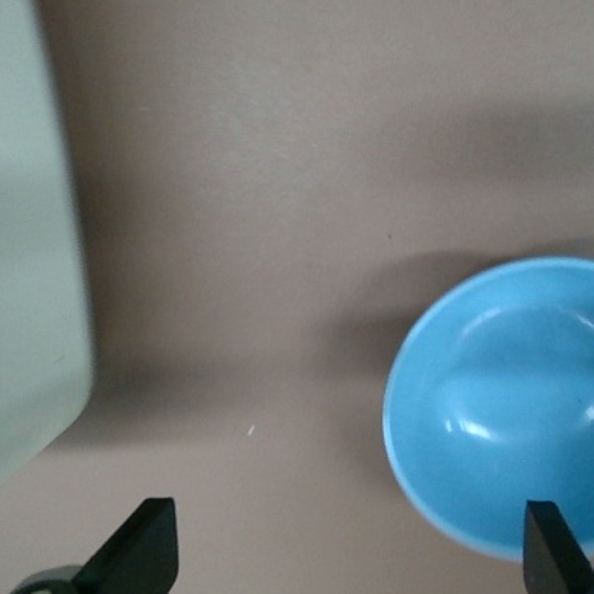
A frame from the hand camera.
Where's the blue bowl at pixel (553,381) relative to the claw, left or right? Answer in JSON.
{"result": "right"}
Is the blue bowl higher or lower than the gripper's aim point in the wrist camera, and by what distance in millimetres? Answer in JSON. Use signs: + is down.
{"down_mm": -19}
fingertips to the blue bowl, forward component along the tool axis only in millimetres? Answer in JSON.
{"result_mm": 120}
